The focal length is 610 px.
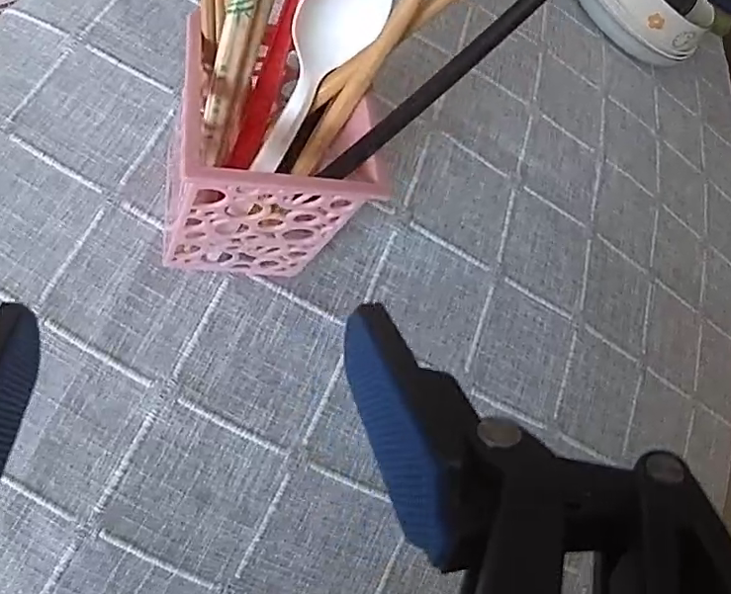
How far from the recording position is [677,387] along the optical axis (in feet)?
1.353

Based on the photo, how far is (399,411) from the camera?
98mm

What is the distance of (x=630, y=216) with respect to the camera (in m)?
0.443

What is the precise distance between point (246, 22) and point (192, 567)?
9.09 inches

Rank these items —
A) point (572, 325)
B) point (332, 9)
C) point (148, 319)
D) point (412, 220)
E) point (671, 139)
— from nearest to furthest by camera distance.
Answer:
point (332, 9)
point (148, 319)
point (412, 220)
point (572, 325)
point (671, 139)

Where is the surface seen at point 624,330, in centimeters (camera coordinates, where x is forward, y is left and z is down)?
(40.2, -18.4, 3.1)

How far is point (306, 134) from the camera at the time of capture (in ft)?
0.815

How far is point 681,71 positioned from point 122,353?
0.599m

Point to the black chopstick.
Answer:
(503, 24)

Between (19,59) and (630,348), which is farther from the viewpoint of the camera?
(630,348)

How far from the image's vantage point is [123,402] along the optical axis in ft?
0.832

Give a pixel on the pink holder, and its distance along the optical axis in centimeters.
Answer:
[264,214], 23.6 centimeters

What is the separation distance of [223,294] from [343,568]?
14.9 centimetres

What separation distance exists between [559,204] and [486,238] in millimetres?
79

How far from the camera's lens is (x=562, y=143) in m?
0.433

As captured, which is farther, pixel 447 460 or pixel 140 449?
pixel 140 449

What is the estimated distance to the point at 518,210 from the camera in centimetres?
39.1

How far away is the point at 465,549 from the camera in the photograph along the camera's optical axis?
2.97 inches

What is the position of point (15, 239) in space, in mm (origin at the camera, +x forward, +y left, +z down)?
(250, 162, -22)
